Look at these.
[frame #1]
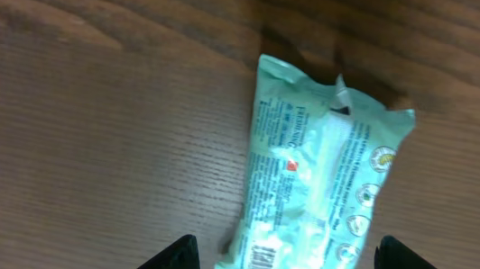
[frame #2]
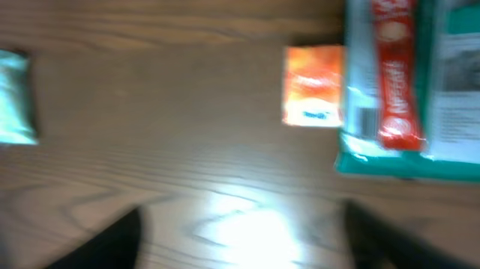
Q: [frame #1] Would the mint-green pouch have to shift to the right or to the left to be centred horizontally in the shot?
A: Left.
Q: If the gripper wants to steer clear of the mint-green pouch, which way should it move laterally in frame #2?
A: Right.
